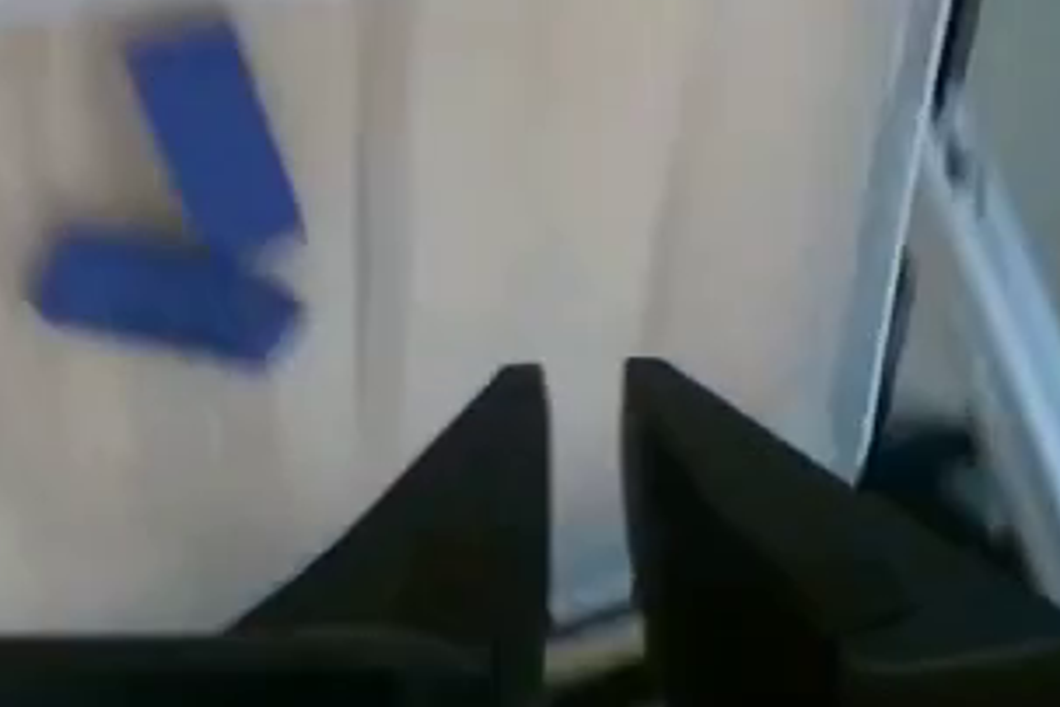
- the blue eraser @ (194, 85) longest visible dimension: 1.8 in
- the blue eraser @ (194, 85) grip opening: 0.7 in
